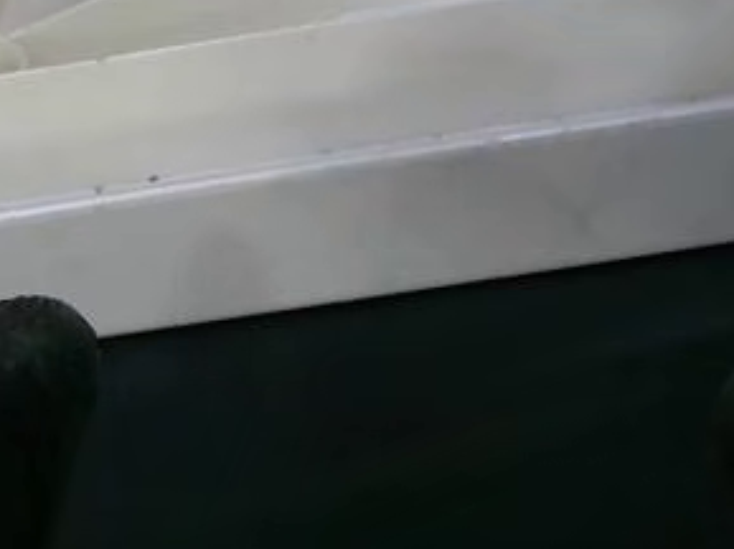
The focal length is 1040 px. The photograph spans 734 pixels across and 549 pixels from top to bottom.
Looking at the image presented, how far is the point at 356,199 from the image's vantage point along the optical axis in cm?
18.8

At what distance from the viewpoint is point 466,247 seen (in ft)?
0.654

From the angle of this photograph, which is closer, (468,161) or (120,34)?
(468,161)

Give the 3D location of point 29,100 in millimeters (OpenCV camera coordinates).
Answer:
(-72, -37, 224)

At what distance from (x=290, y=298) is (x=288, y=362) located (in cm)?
1.3

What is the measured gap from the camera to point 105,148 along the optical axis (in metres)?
0.231

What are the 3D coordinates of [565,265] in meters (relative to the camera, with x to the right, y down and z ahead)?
(0.038, -0.002, 0.205)

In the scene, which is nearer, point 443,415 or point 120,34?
point 443,415

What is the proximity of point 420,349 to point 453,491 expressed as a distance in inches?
1.22

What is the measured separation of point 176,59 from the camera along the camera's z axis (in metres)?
0.218

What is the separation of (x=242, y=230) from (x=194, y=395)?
0.031 meters

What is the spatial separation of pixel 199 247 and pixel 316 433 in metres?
0.039

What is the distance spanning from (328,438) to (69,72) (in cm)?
9.7

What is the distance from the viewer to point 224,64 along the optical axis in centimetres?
22.0

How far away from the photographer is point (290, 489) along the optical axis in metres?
0.178

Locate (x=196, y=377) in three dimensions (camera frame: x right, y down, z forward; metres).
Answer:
(-0.031, 0.019, 0.196)

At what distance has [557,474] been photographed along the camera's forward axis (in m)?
0.175

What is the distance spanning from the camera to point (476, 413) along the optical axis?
185mm

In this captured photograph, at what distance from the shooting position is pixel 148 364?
7.88 inches

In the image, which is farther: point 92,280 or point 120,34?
point 120,34

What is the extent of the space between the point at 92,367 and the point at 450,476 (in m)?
0.090
